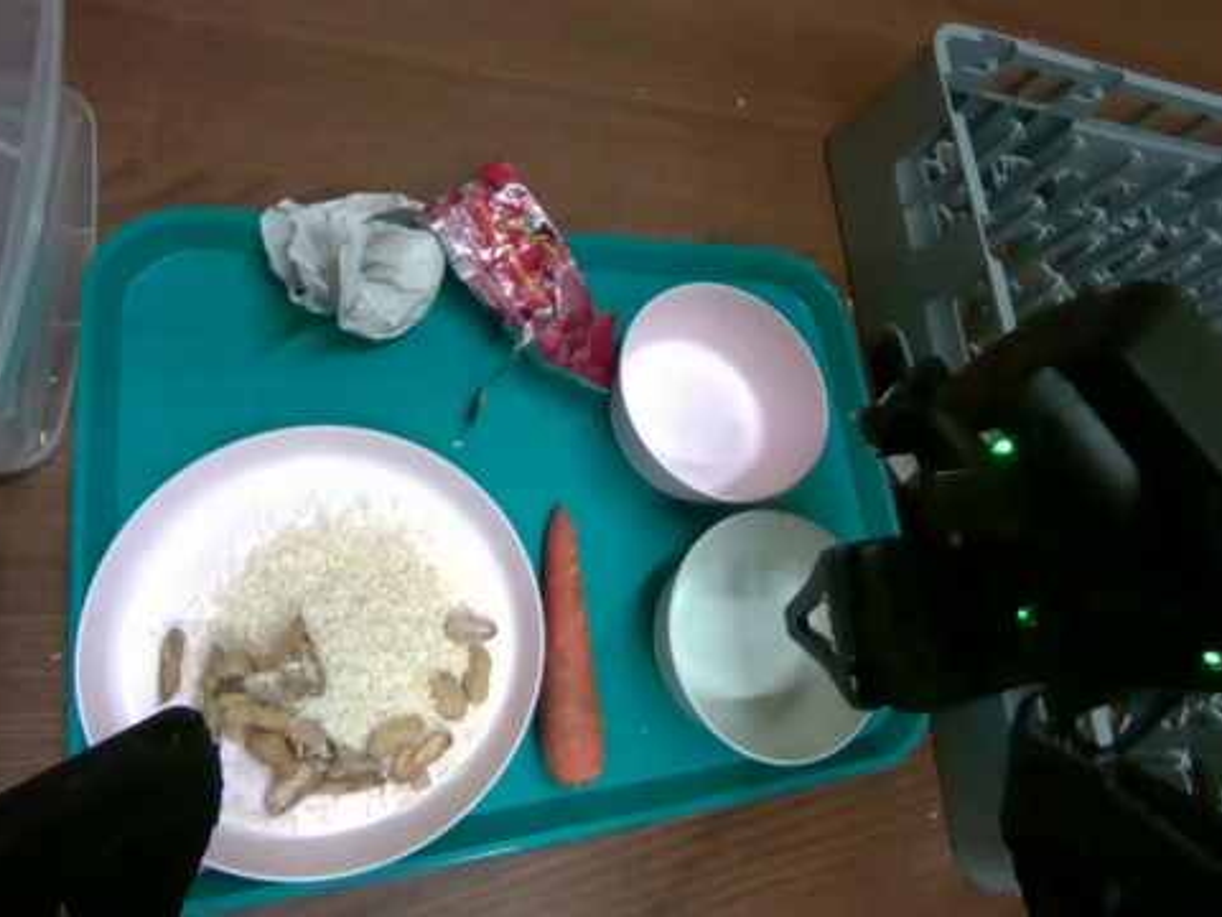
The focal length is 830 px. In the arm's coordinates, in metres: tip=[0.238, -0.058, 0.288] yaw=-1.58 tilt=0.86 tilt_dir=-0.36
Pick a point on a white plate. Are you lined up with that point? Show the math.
White plate: pixel (291, 469)
Going straight down, the gripper lands at: (357, 745)
Offset right in the picture ≈ -0.041 m
Offset up in the picture ≈ 0.116 m
Picture right, in the arm's axes = (cos(yaw), sin(yaw)) = (cos(-1.58), sin(-1.58)) = (-0.009, -1.000)
Picture up, in the arm's axes = (-sin(yaw), cos(yaw)) = (1.000, -0.009)
Move = offset right × picture right + offset up × picture up = -0.041 × (-0.009, -1.000) + 0.116 × (1.000, -0.009) = (0.116, 0.040) m
Goal = tip + move = (0.238, -0.058) + (0.116, 0.040) = (0.354, -0.018) m
Distance to move = √(0.116² + 0.040²) = 0.123 m
Lined up (within 0.02 m)? 0.123 ≥ 0.02, so no
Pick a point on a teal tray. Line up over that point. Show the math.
Teal tray: pixel (217, 368)
Going straight down, the gripper lands at: (357, 745)
Offset right in the picture ≈ -0.080 m
Offset up in the picture ≈ 0.165 m
Picture right, in the arm's axes = (cos(yaw), sin(yaw)) = (cos(-1.58), sin(-1.58)) = (-0.009, -1.000)
Picture up, in the arm's axes = (-sin(yaw), cos(yaw)) = (1.000, -0.009)
Move = offset right × picture right + offset up × picture up = -0.080 × (-0.009, -1.000) + 0.165 × (1.000, -0.009) = (0.166, 0.079) m
Goal = tip + move = (0.238, -0.058) + (0.166, 0.079) = (0.404, 0.021) m
Distance to move = √(0.166² + 0.079²) = 0.184 m
Lined up before moving (within 0.02 m)? 0.184 ≥ 0.02, so no
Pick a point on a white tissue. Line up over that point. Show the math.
White tissue: pixel (360, 266)
Going straight down, the gripper lands at: (357, 745)
Offset right in the picture ≈ -0.024 m
Offset up in the picture ≈ 0.215 m
Picture right, in the arm's axes = (cos(yaw), sin(yaw)) = (cos(-1.58), sin(-1.58)) = (-0.009, -1.000)
Picture up, in the arm's axes = (-sin(yaw), cos(yaw)) = (1.000, -0.009)
Move = offset right × picture right + offset up × picture up = -0.024 × (-0.009, -1.000) + 0.215 × (1.000, -0.009) = (0.215, 0.022) m
Goal = tip + move = (0.238, -0.058) + (0.215, 0.022) = (0.453, -0.036) m
Distance to move = √(0.215² + 0.022²) = 0.216 m
Lined up before moving (within 0.02 m)? 0.216 ≥ 0.02, so no
